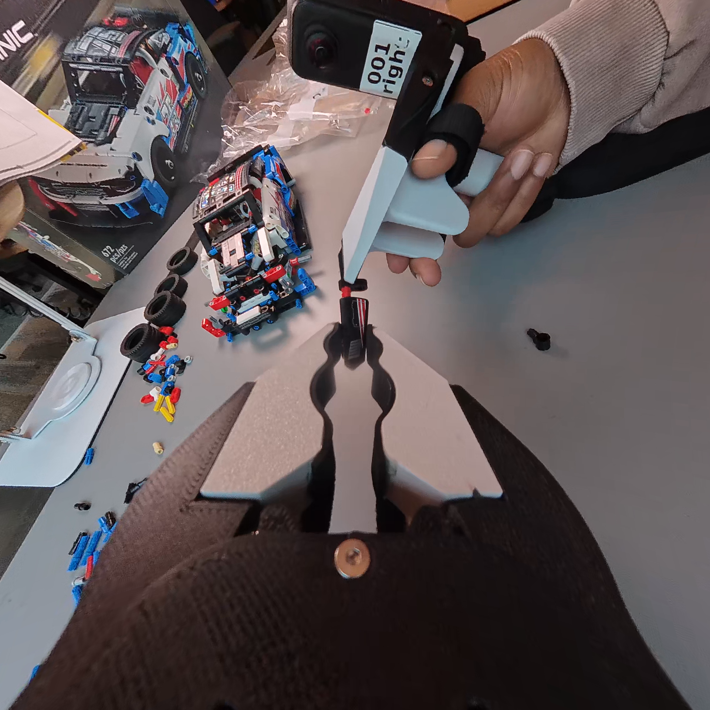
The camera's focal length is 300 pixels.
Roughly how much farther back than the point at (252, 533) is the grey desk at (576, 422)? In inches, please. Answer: 3.9
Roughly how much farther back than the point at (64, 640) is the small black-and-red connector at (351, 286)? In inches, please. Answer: 4.4
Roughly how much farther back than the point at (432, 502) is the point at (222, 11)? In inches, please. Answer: 80.4
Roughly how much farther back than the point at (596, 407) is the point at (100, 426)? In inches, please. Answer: 6.5
